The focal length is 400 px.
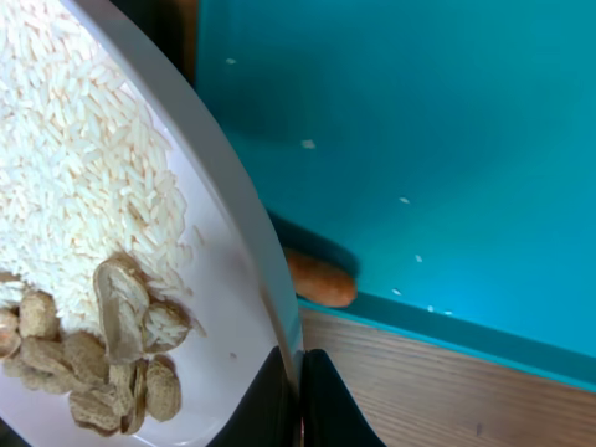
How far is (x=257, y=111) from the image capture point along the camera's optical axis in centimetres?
25.5

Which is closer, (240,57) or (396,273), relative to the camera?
(240,57)

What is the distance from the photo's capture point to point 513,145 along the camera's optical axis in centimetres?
22.2

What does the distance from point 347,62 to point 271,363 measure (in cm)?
19.4

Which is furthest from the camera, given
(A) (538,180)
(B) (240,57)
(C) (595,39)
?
(B) (240,57)

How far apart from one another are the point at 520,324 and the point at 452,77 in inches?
6.38

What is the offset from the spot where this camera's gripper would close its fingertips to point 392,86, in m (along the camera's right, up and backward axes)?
(0.054, 0.112, -0.133)

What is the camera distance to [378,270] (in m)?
0.272

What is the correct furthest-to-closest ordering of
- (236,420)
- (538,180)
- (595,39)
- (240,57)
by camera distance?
(240,57) → (538,180) → (595,39) → (236,420)

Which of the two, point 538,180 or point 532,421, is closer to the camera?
point 538,180

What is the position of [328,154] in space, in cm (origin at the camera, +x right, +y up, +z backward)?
(1.9, 4.3, -25.3)

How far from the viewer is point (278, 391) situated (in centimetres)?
7.1

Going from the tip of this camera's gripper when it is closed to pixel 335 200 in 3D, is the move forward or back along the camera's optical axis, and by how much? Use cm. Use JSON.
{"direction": "forward", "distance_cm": 16.7}

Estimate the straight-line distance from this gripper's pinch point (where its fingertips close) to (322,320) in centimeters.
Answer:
21.2

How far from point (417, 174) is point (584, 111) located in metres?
0.089

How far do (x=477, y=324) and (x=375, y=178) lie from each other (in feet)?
0.395

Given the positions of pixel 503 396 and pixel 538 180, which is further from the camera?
pixel 503 396

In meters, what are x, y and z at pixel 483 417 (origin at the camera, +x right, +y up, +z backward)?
(0.138, -0.144, -0.296)

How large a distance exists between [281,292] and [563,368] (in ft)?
0.840

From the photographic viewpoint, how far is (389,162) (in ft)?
0.801

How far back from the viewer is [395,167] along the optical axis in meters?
0.244

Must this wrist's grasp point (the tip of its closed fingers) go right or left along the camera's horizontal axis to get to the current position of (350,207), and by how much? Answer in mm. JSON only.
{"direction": "right", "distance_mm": 35}

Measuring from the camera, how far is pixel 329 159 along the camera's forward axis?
25.4cm

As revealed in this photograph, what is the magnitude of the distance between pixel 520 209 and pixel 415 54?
10.8 centimetres

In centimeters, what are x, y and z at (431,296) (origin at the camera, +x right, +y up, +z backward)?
(8.9, -4.8, -26.9)

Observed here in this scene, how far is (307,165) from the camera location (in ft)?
0.850

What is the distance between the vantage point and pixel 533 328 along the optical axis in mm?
258
